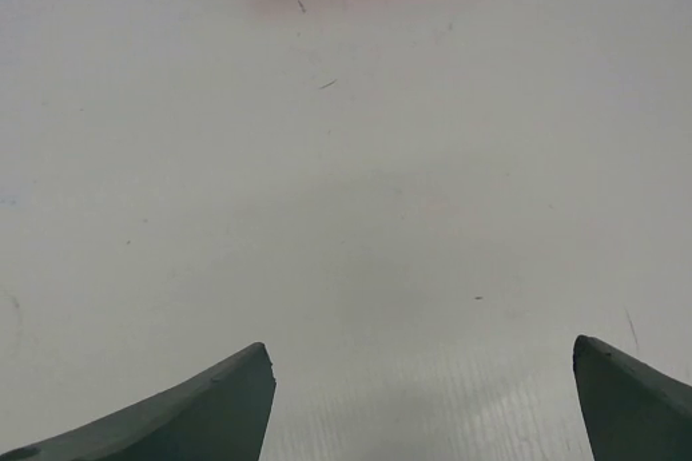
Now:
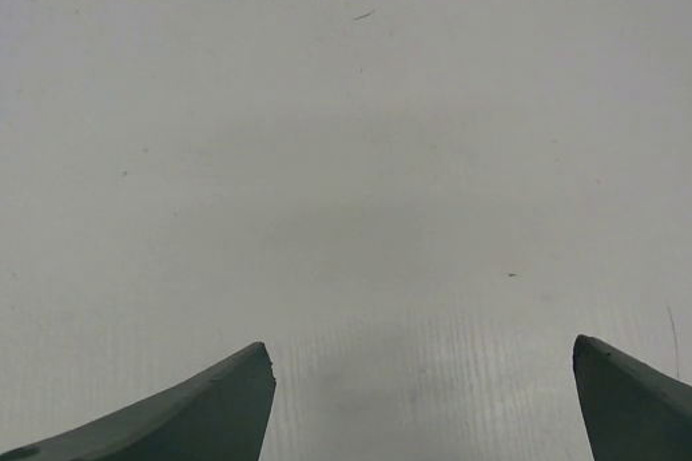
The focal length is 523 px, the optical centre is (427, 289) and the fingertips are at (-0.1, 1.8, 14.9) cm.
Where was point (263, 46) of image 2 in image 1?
[243, 120]
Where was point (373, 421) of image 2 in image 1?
[362, 443]
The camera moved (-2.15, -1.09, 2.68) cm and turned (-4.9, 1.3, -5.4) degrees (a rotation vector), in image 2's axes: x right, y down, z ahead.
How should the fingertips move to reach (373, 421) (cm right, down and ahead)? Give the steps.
Same point in image 1: (362, 443)
Lens distortion: small
With the camera's turn undone = (362, 443) rotated by (4.9, -1.3, 5.4) degrees = (339, 389)
Disparity in x = 339 − 373 = -34 px
Pixels from centre = 339 − 427 = -88 px
Depth = (focal length × move right − pixels from centre × move ahead) ÷ disparity = (523 × (-2.15) − (-88) × 2.68) ÷ (-34) = (-1124.45 − (-235.84)) ÷ (-34) = -888.61 ÷ (-34) = 26.1 cm
Right of the camera = (x − centre x) × depth ÷ focal length = (373 − 427) × 26.1 ÷ 523 = -2.7 cm
Down from the camera = (y − centre y) × depth ÷ focal length = (421 − 289) × 26.1 ÷ 523 = 6.6 cm
From the fingertips = (right, down, depth) − fingertips = (-2.7, 6.6, 26.1) − (-0.1, 1.8, 14.9) = (-2.6, 4.8, 11.2) cm
Would closing now pinch that exact spot? no
